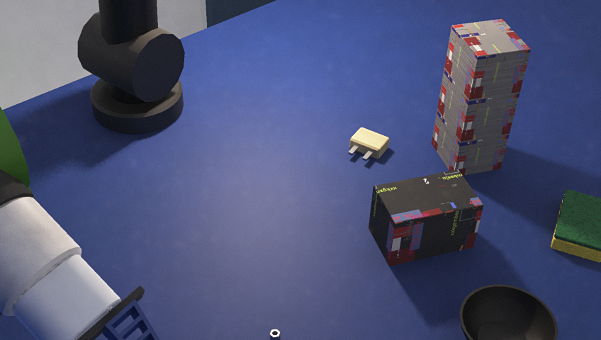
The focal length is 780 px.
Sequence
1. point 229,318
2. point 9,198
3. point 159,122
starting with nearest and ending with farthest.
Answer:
point 9,198
point 229,318
point 159,122

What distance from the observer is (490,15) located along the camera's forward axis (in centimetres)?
138.0

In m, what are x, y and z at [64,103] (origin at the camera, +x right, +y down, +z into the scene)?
(-0.349, -0.099, 1.149)

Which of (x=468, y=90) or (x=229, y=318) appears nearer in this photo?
(x=229, y=318)

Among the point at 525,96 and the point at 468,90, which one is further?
the point at 525,96

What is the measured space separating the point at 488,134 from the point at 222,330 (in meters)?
0.43

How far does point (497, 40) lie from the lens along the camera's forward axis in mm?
947

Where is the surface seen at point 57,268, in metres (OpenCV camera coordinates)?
(-0.175, 0.071, 0.560)

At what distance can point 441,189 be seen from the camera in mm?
917

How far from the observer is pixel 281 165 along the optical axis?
3.457 ft

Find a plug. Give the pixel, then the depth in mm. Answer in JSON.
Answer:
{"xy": [368, 144], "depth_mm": 1063}

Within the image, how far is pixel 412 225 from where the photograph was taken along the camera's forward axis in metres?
0.88

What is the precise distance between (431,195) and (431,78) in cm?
36.3

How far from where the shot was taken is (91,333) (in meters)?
0.56

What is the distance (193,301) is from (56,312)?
13.06 inches

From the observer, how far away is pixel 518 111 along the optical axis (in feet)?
3.81

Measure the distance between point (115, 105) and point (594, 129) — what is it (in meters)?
0.69

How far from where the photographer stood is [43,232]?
0.56m

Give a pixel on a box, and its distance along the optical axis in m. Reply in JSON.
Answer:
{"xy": [424, 217], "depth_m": 0.881}
